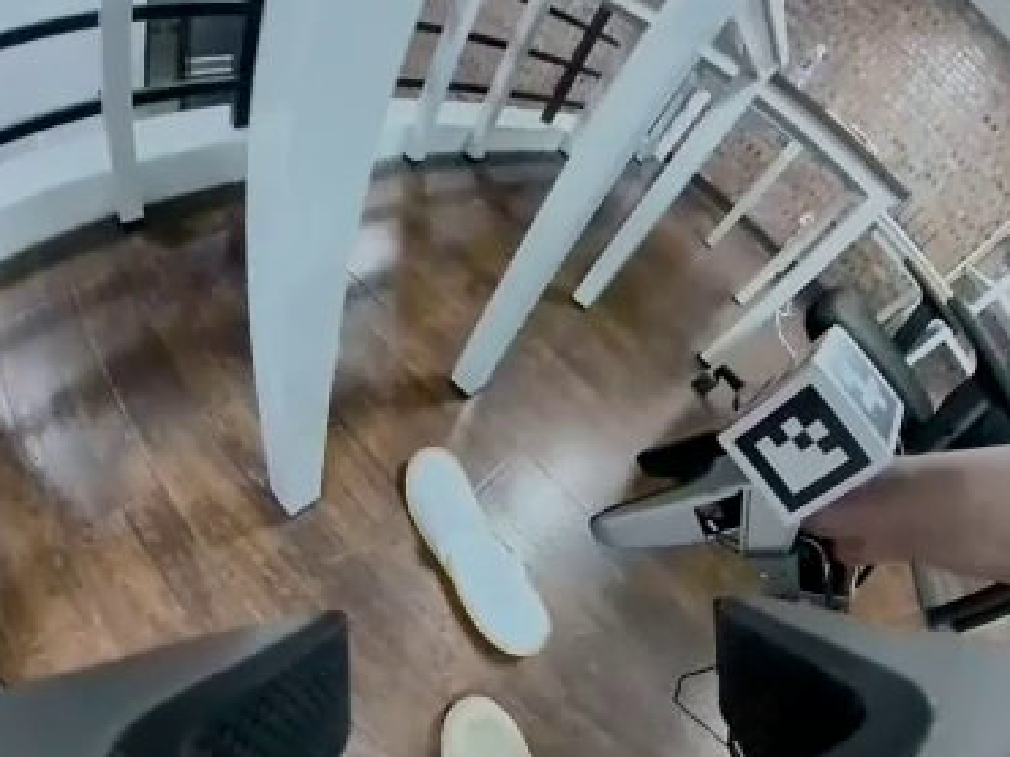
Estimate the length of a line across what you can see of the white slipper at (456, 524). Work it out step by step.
Actual size: about 35.8 cm
Endpoints: (415, 456), (533, 652)
Size in pixels = sqrt((533 - 415)^2 + (652 - 456)^2) = 229 px
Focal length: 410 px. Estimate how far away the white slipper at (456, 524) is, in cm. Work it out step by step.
Depth = focal length * actual size / size in pixels = 410 * 35.8 / 229 = 64.1 cm
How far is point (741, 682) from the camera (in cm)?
7.2
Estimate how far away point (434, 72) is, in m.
1.013
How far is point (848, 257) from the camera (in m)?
2.599
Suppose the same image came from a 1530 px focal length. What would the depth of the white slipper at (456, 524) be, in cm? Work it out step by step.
Depth = focal length * actual size / size in pixels = 1530 * 35.8 / 229 = 239.2 cm
